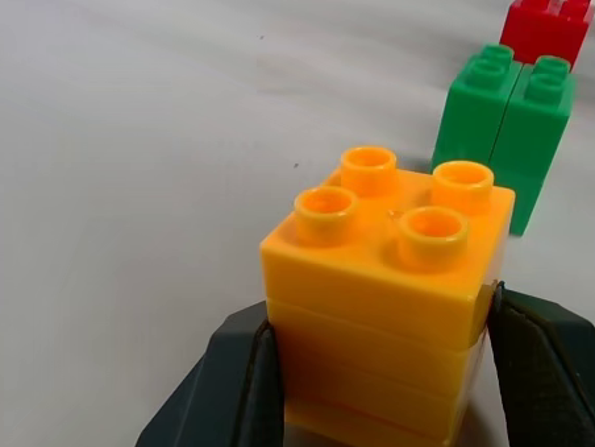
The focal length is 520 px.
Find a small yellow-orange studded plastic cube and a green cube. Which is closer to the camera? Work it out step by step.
Small yellow-orange studded plastic cube: pixel (386, 248), depth ~ 7.8 cm
Green cube: pixel (479, 92), depth ~ 13.5 cm
Compare the depths: 7.8 < 13.5
Closer to the camera: small yellow-orange studded plastic cube
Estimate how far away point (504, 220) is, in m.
0.087
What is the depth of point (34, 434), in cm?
8.9
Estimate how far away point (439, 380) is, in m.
0.081
